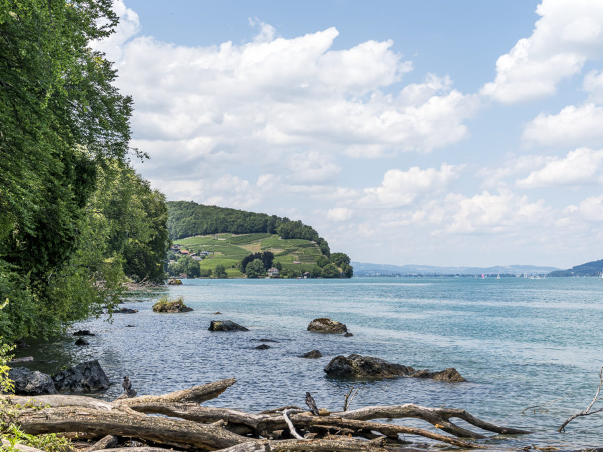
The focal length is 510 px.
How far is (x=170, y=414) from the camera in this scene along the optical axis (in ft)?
35.6

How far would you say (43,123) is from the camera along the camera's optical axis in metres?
15.8

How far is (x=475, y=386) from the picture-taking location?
22.9 meters

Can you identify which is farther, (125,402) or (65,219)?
(65,219)

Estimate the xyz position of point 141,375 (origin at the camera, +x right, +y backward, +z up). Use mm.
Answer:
(-7070, -22477, -6596)

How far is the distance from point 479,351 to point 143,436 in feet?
97.5

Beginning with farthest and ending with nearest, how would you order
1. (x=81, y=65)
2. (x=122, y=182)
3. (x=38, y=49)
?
(x=122, y=182) > (x=81, y=65) > (x=38, y=49)

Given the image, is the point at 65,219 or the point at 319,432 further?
the point at 65,219

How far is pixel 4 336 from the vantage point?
14.0m

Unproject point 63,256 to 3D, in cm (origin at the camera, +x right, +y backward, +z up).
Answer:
(-1112, -2361, -144)

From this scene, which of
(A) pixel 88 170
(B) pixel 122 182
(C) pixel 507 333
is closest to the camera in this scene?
(A) pixel 88 170

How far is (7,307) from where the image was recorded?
15.3 meters

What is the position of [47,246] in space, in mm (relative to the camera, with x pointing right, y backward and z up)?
(-11356, -22577, -902)

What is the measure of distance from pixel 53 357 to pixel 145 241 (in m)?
50.9

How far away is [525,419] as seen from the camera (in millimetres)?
17495

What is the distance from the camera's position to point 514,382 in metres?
24.3

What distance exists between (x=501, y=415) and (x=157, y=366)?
15.8 meters

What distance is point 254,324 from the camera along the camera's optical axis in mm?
50099

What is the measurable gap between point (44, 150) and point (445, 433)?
15060mm

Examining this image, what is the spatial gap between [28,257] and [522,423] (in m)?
20.7

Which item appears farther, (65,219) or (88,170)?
(88,170)

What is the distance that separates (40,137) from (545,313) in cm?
6996

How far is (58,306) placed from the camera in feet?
82.5
